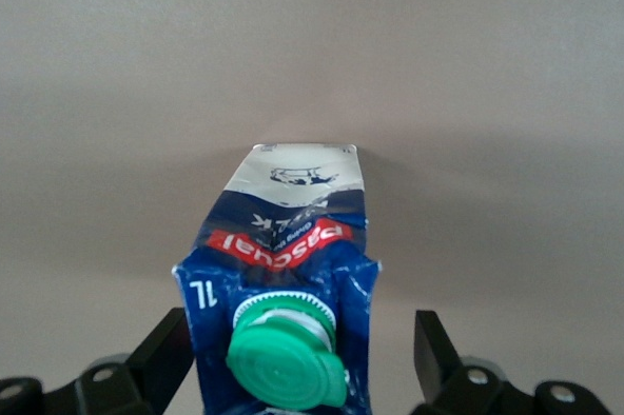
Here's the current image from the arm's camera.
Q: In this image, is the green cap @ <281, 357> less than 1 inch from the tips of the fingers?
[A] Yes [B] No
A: [B] No
